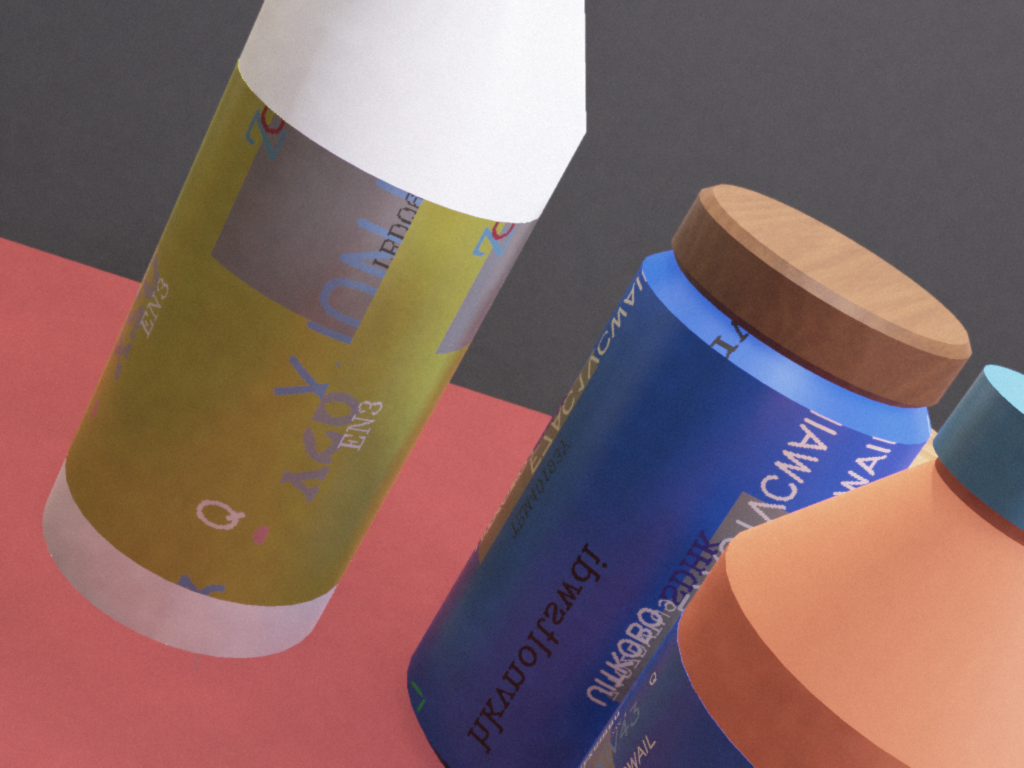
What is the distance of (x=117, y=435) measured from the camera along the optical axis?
28.6 cm

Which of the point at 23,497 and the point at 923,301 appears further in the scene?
the point at 23,497

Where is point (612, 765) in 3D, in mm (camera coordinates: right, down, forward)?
(16, 60, 218)

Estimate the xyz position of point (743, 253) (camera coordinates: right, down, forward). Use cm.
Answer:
(4.3, -2.4, 25.6)

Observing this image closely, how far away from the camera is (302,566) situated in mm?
296

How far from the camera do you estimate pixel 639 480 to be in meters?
0.267

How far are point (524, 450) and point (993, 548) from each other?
0.925ft

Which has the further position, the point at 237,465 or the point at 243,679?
the point at 243,679

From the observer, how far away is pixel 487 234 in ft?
0.877

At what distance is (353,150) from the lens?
0.252m

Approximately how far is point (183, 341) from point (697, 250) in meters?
0.102

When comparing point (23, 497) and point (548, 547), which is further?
point (23, 497)

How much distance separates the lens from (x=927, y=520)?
0.196 m

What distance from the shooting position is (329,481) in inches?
11.21

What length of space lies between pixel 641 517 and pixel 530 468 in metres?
0.035

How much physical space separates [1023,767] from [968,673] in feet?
0.051

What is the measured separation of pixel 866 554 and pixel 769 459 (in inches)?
2.41

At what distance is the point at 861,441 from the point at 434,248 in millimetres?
87

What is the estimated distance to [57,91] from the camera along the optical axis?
68.0cm

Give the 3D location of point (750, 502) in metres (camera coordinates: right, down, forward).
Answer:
(0.045, 0.022, 0.261)

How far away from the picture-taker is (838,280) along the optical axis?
26.1cm
